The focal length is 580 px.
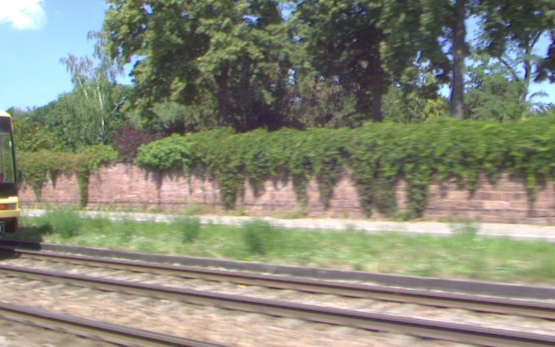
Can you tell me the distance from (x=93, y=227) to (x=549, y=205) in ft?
39.0

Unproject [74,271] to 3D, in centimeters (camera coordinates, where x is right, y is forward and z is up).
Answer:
(-356, 1087, -169)

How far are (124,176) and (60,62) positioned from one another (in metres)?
32.6

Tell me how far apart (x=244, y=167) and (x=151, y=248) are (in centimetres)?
914

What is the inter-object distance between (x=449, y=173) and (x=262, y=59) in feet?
34.1

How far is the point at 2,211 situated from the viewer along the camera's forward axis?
497 inches

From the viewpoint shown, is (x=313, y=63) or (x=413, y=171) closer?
(x=413, y=171)

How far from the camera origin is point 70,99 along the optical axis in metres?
50.2

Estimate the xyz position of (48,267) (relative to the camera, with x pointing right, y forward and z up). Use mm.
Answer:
(-4191, 11364, -1683)

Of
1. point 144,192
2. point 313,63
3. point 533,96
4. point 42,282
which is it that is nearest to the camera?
point 42,282

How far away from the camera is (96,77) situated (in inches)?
2106

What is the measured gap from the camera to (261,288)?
861cm

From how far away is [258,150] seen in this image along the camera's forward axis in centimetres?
2000

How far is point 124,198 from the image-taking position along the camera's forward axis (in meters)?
25.1

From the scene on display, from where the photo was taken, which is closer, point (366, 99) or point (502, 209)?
point (502, 209)

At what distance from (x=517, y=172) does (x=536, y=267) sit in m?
7.94

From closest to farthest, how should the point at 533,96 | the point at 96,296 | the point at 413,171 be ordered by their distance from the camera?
the point at 96,296
the point at 413,171
the point at 533,96

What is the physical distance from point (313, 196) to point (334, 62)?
39.1 ft

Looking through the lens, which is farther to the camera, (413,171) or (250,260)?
(413,171)

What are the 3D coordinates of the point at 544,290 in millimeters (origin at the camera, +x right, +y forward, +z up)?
(3317, 6870, -1401)

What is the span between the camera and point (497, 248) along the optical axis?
9388 millimetres

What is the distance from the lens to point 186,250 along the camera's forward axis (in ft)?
38.0

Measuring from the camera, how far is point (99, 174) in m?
26.2
